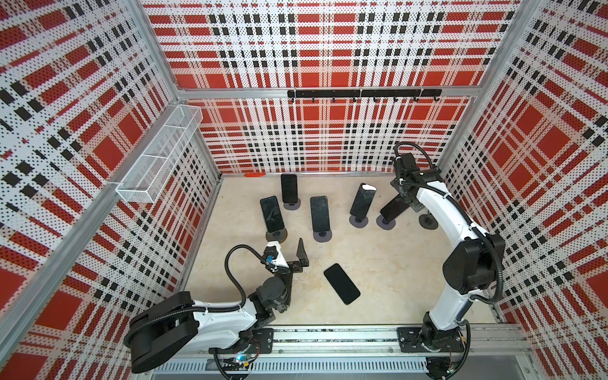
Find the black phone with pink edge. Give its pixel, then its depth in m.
(364, 198), 0.970 m
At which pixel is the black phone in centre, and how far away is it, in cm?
(320, 216), 93.8 cm
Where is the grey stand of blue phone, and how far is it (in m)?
(382, 223), 1.034 m
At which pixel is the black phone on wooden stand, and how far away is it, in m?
(271, 207), 0.918 m
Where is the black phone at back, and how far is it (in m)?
(289, 182), 1.011 m
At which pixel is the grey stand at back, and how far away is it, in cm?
(291, 205), 110.5 cm
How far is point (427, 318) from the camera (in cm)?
67.6
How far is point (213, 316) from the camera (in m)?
0.50
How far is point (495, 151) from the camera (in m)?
0.87
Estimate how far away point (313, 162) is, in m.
1.24
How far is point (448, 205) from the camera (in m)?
0.54
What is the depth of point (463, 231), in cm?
49.3
